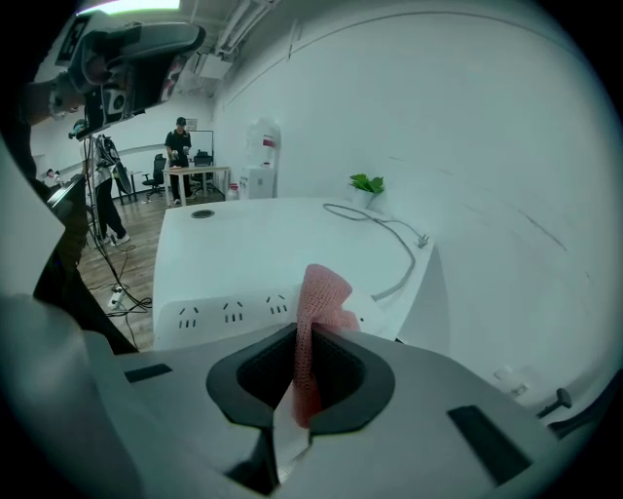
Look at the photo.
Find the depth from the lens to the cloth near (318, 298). 106 mm
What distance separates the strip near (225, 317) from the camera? 115 mm
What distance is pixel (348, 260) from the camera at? 291 mm
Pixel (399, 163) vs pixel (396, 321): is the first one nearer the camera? no
